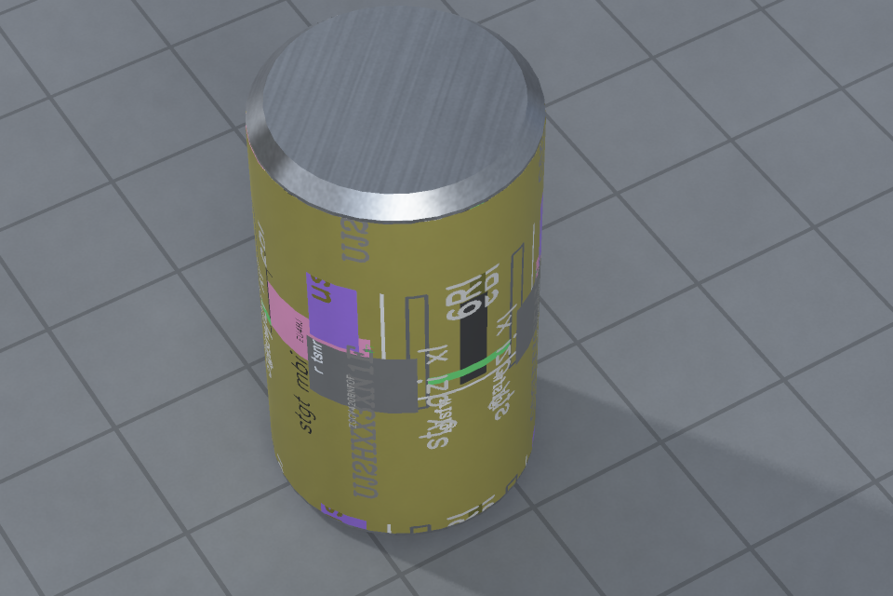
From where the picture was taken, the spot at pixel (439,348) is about 605 mm away.
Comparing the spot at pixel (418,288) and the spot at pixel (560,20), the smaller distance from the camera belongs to the spot at pixel (418,288).
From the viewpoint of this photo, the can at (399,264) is 581 mm away.
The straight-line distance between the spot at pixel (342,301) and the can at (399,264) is 20 mm.
